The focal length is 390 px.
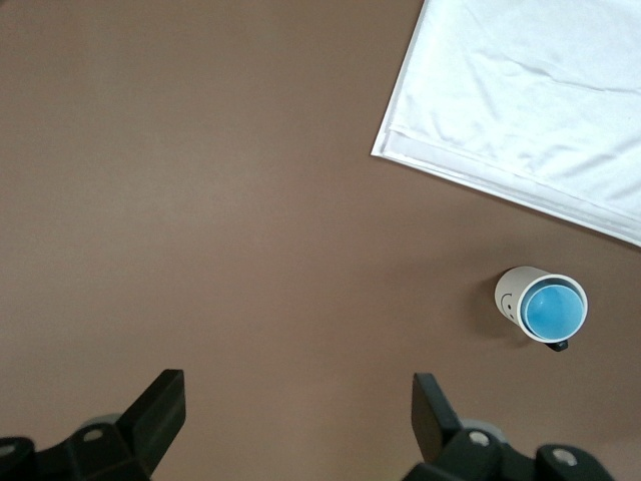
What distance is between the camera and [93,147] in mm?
586

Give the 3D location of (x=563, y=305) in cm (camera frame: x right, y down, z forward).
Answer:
(32.8, 8.3, 52.6)

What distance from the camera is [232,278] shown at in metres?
0.608

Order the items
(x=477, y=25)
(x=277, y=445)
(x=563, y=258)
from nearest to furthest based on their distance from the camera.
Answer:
(x=477, y=25) → (x=563, y=258) → (x=277, y=445)

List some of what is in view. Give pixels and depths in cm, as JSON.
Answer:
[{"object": "mug", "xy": [511, 292], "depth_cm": 55.4}, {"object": "cup", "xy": [554, 310], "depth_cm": 53.1}]

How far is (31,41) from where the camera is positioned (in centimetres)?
56.8

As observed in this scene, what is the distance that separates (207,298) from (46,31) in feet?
1.503

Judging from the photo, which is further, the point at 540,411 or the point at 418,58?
the point at 540,411

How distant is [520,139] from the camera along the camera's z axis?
571 mm

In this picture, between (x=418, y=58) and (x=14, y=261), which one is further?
(x=14, y=261)

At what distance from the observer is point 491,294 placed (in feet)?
1.983

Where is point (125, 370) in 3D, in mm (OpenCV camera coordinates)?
(-324, 205, 630)

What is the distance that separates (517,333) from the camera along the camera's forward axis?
2.007 feet

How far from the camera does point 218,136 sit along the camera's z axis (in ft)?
1.907

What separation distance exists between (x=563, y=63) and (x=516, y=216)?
0.228 metres

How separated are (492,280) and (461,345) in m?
0.114

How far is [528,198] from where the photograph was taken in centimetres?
58.0

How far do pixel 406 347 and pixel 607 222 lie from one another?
0.359 metres
